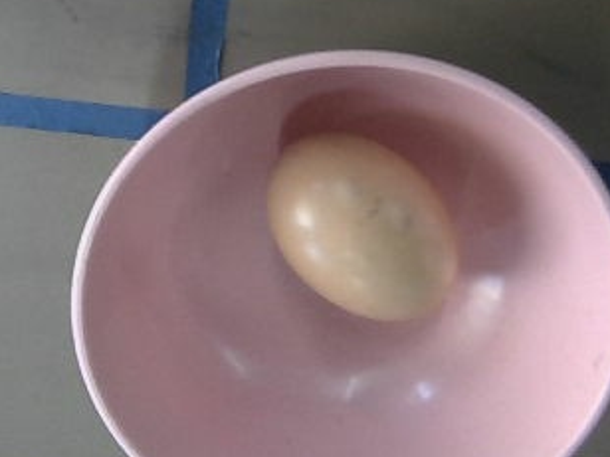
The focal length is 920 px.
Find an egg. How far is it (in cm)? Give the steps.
Location: (363, 224)
Opposite edges: (270, 180), (455, 272)
Size in pixels = sqrt((455 - 270)**2 + (272 - 180)**2) = 207 px
True size ~ 5.6 cm
Depth = focal length * true size / size in pixels = 920 * 5.6 / 207 = 24.9 cm
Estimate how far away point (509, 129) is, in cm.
21.4
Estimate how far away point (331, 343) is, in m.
0.276
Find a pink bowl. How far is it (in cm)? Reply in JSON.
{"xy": [238, 438], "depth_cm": 26.0}
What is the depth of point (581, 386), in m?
0.226
